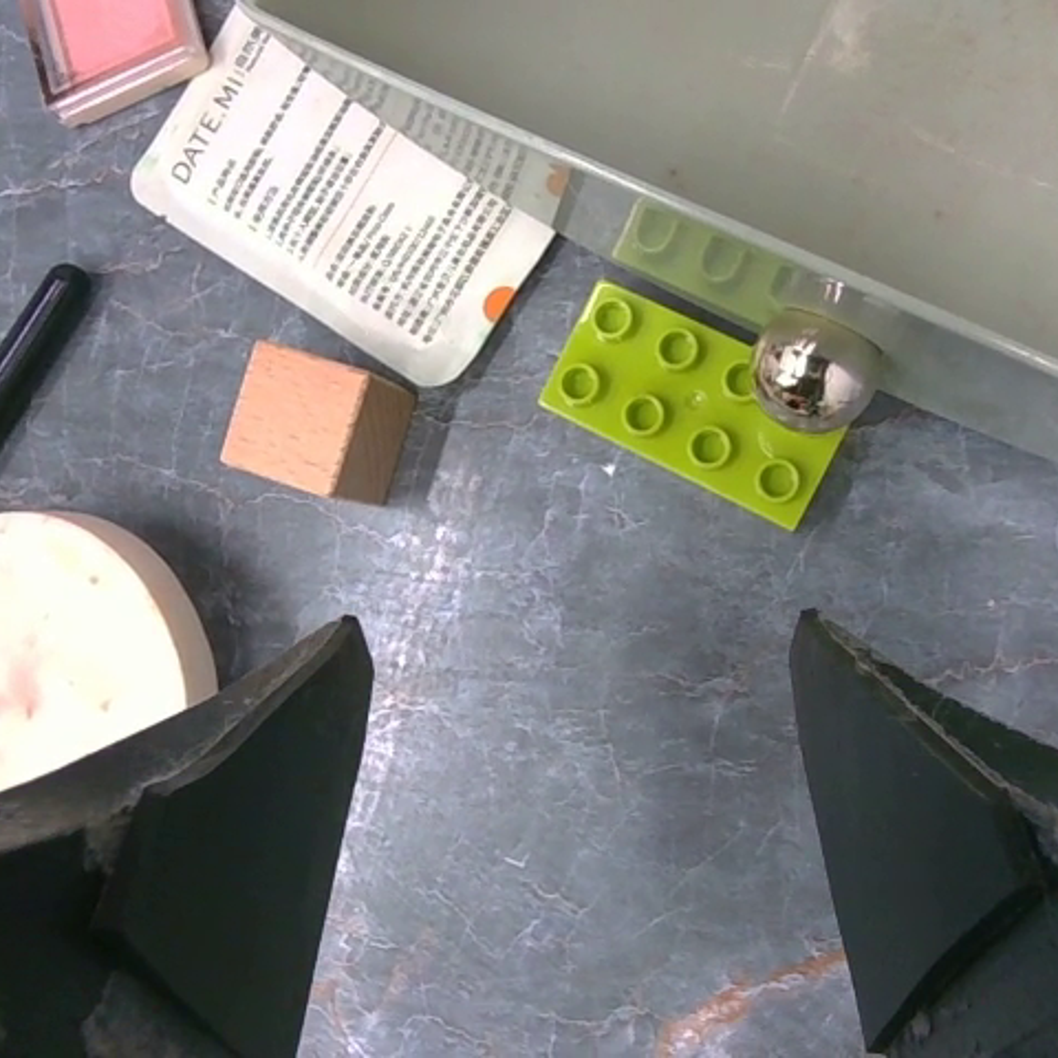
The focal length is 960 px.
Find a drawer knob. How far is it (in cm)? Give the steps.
Position in the image: (816, 369)
Edge pixels: (755, 349), (869, 402)
Size in pixels = √((869 − 755)² + (402 − 349)²) = 126 px
True size ≈ 2.2 cm
Depth = focal length × true size / size in pixels = 960 × 2.2 / 126 = 16.8 cm
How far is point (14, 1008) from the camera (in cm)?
6.0
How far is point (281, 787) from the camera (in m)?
0.105
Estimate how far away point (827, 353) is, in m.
0.163
